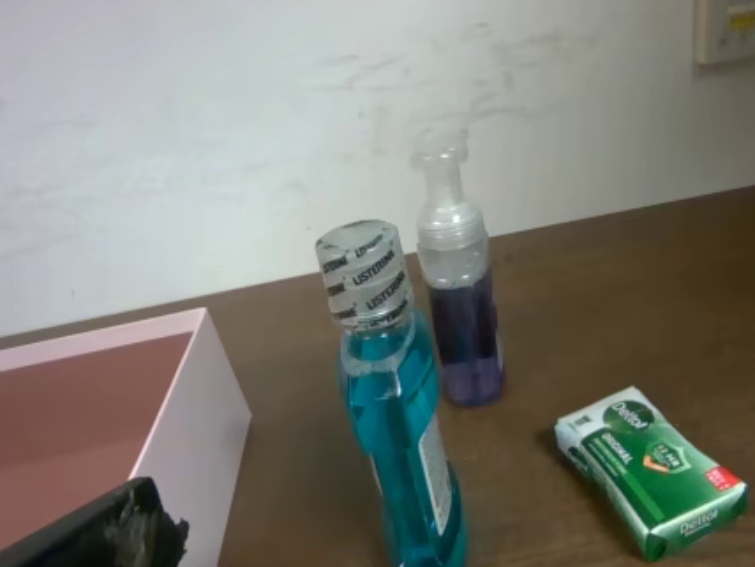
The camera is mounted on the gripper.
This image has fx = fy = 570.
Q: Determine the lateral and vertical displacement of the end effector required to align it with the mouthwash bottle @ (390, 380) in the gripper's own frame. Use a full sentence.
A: The gripper should go 1.8 centimetres to the left and 4.5 centimetres down.
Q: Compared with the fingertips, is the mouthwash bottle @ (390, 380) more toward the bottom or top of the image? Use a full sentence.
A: The mouthwash bottle @ (390, 380) is nearer the top of the image than the fingertips.
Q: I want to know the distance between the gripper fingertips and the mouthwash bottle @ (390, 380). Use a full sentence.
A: Measured at the fingertips, my distance to the mouthwash bottle @ (390, 380) is 11.9 centimetres.
